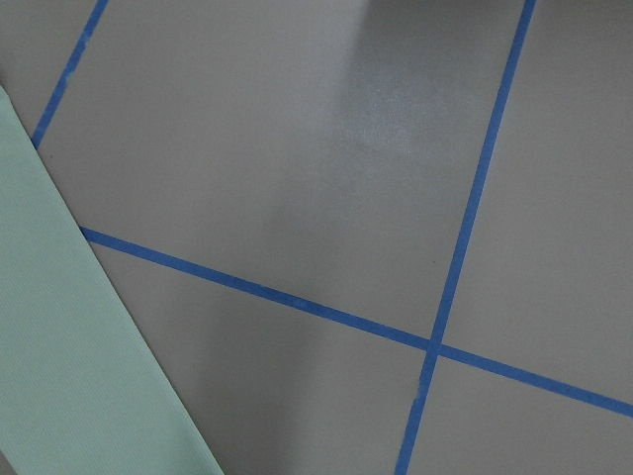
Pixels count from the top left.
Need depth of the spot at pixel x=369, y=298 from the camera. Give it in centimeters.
Roughly 39.8 centimeters.

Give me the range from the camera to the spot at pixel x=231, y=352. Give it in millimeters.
Roughly 389 millimeters.

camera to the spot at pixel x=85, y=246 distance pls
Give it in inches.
Roughly 15.9 inches.

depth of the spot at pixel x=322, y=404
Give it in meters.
Roughly 0.382 meters.

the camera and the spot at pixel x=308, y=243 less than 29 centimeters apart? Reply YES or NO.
NO.

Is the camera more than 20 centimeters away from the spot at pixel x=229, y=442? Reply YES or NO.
YES.

